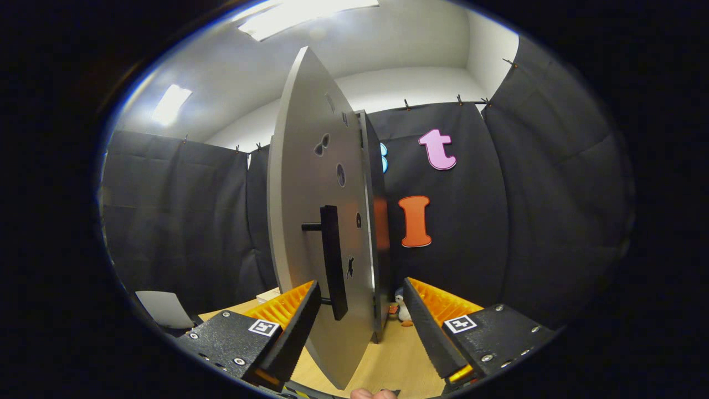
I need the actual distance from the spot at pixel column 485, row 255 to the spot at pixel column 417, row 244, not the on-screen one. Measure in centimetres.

Approximately 40.3 centimetres.

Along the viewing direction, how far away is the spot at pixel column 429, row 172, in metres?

Approximately 0.936 metres.

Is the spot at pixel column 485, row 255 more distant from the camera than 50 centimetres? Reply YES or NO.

YES.

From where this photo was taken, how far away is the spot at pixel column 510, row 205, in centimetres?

Approximately 75.0 centimetres.

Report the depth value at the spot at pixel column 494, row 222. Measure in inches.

Approximately 30.8 inches.

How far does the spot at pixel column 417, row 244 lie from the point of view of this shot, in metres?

Approximately 0.915 metres.

